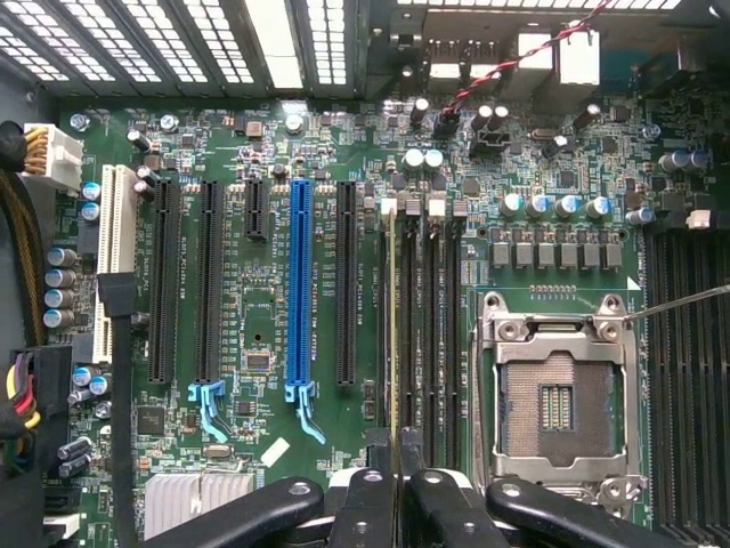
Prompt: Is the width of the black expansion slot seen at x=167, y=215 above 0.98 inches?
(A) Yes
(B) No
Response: B

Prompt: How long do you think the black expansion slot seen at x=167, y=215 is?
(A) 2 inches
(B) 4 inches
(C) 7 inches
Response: B

